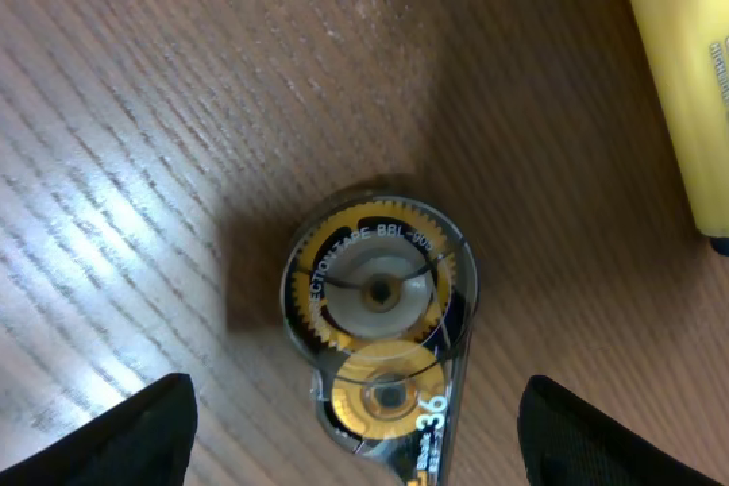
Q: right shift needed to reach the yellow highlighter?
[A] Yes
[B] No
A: [A] Yes
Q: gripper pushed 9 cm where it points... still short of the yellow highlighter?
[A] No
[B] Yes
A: [A] No
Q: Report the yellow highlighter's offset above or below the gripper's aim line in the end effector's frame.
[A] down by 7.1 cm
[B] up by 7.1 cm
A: [B] up by 7.1 cm
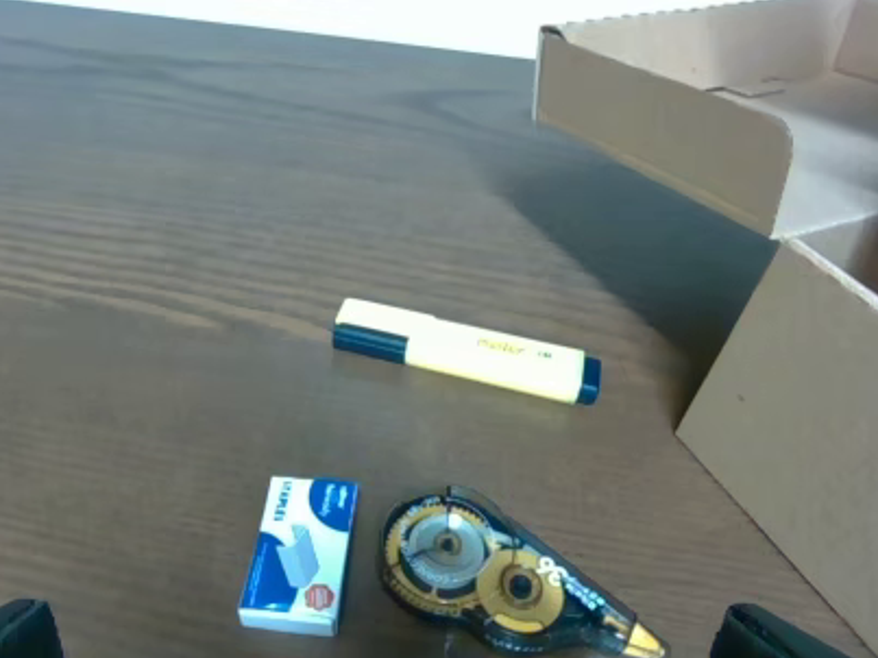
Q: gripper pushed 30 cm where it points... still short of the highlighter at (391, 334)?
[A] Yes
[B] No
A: [B] No
